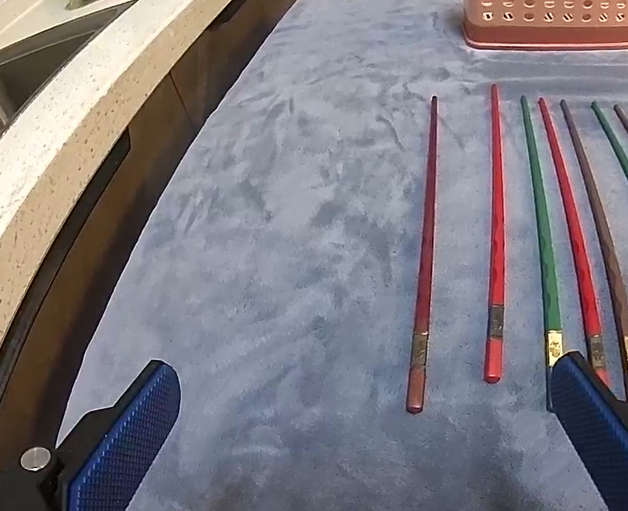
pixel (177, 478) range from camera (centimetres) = 20
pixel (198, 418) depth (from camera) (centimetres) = 22
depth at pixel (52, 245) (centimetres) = 28
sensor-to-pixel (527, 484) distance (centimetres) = 16
